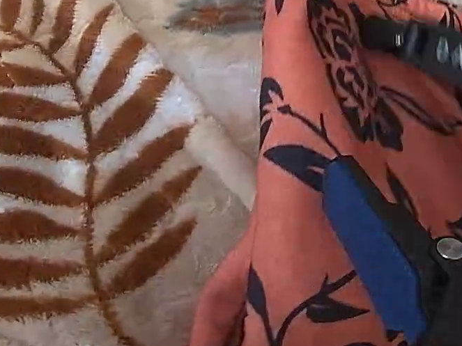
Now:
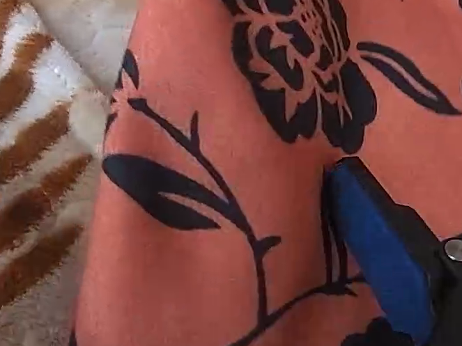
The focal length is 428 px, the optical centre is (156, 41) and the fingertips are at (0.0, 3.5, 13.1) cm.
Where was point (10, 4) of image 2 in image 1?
[136, 43]
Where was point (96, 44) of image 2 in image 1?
[196, 80]
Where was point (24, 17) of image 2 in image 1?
[150, 55]
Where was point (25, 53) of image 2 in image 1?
[151, 83]
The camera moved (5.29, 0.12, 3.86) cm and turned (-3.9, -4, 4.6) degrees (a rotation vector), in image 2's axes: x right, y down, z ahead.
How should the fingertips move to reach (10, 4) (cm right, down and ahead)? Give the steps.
In image 1: (136, 43)
Lens distortion: small
Corrected for the turn = (136, 43) rotated by (3.9, 4, -4.6) degrees = (165, 14)
Disparity in x = 165 − 10 = 155 px
Pixels from centre = 165 − 156 = 9 px
Depth = (focal length × move right − pixels from centre × move ahead) ÷ disparity = (428 × 5.29 − 9 × 3.86) ÷ 155 = (2264.12 − 34.74) ÷ 155 = 2229.38 ÷ 155 = 14.4 cm
Right of the camera ≈ -5.1 cm
Down from the camera ≈ -1.3 cm
From the fingertips = (right, down, depth) − fingertips = (-5.1, -1.3, 14.4) − (0.0, 3.5, 13.1) = (-5.1, -4.8, 1.3) cm
If I closed now, would that point be between the fingertips? no
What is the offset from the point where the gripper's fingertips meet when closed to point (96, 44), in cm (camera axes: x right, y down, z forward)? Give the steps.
In image 1: (196, 80)
Lens distortion: small
Corrected for the turn = (196, 80) rotated by (3.9, 4, -4.6) degrees = (228, 46)
Disparity in x = 228 − 96 = 132 px
Pixels from centre = 228 − 156 = 72 px
Depth = (focal length × move right − pixels from centre × move ahead) ÷ disparity = (428 × 5.29 − 72 × 3.86) ÷ 132 = (2264.12 − 277.92) ÷ 132 = 1986.2 ÷ 132 = 15.0 cm
Right of the camera = (x − centre x) × depth ÷ focal length = (96 − 156) × 15.0 ÷ 428 = -2.1 cm
Down from the camera = (y − centre y) × depth ÷ focal length = (44 − 41) × 15.0 ÷ 428 = 0.1 cm
From the fingertips = (right, down, depth) − fingertips = (-2.1, 0.1, 15.0) − (0.0, 3.5, 13.1) = (-2.1, -3.4, 1.9) cm
If I closed now, would that point be between the fingertips? no
